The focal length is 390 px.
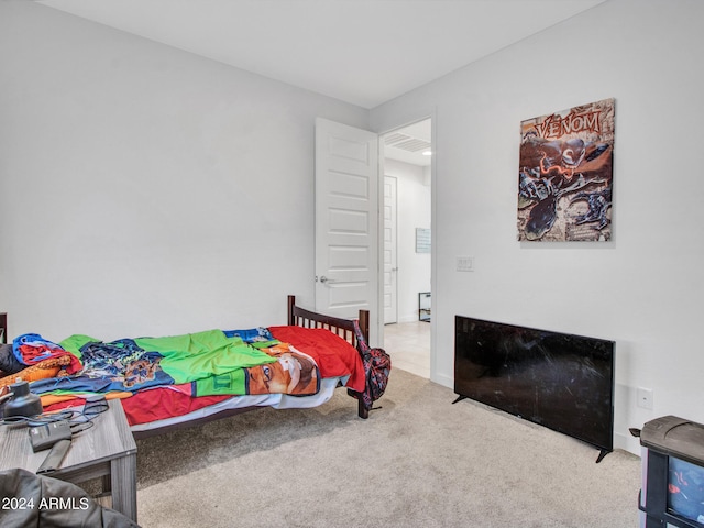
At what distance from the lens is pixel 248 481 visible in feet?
6.34

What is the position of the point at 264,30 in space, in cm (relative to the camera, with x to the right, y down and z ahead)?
(-60, -160, 269)

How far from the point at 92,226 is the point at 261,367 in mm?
1556

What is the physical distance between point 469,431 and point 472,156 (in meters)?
2.01

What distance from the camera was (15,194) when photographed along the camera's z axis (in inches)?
93.9

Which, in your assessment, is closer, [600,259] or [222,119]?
[600,259]

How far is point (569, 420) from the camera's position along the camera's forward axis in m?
2.37

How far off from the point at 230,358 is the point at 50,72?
215cm

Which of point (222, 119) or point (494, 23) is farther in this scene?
point (222, 119)

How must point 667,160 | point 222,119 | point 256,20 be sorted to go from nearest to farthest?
point 667,160 → point 256,20 → point 222,119

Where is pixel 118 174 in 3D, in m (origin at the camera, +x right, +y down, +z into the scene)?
(-1.63, -0.62, 2.73)

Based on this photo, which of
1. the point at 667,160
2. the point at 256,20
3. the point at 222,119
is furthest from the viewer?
the point at 222,119

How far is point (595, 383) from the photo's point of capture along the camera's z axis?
2227 mm

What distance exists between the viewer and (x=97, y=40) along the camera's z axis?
2.63 meters

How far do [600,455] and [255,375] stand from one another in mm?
1942

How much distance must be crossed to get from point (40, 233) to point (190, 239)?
92 cm

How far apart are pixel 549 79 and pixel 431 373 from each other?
7.98 ft

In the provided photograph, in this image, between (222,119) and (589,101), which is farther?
(222,119)

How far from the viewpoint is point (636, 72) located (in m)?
2.22

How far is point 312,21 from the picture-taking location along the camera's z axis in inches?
102

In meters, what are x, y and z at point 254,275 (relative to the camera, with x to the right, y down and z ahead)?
(-0.84, 0.10, 3.37)

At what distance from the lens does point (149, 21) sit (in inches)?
103

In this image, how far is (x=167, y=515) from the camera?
1675 mm
